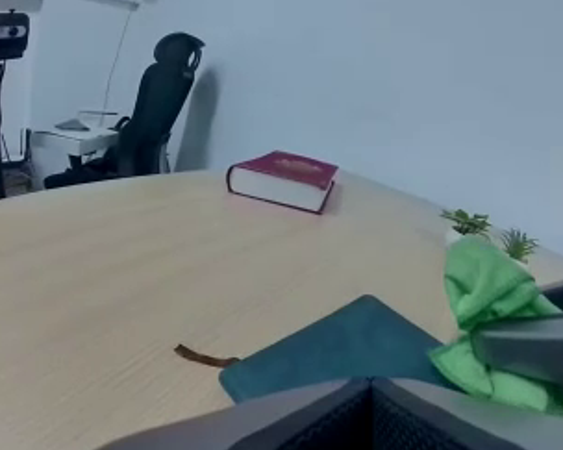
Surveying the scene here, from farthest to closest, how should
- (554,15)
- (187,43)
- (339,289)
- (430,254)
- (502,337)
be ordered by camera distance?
(187,43) > (554,15) > (430,254) > (339,289) > (502,337)

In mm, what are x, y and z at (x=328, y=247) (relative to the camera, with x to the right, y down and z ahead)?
(62, 30, 374)

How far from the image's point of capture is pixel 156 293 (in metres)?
0.243

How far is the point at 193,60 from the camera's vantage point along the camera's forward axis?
4.211ft

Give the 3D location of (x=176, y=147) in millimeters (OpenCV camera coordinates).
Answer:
(-646, -467, 1728)

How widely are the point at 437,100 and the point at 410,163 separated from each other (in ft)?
0.769

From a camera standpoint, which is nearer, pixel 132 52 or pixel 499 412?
pixel 499 412

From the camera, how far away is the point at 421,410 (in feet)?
0.218

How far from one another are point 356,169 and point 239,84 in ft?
2.476

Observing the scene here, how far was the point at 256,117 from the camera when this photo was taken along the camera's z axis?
4.260ft

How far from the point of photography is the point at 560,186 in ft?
1.857

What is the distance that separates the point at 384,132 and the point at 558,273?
71.5cm

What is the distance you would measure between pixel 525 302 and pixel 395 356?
0.098 metres

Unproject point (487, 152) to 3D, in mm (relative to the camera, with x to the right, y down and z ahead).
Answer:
(627, -240, 702)

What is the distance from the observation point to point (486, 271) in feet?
0.469

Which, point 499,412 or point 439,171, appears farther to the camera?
point 439,171

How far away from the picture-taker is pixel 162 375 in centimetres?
17.1

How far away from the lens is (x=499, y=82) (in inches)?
25.11

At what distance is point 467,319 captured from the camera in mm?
142

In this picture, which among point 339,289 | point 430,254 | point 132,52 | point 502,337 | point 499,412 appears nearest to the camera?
point 499,412

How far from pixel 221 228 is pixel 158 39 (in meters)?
1.951

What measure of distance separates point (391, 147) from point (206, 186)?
675 mm

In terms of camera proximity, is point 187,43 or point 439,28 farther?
point 187,43
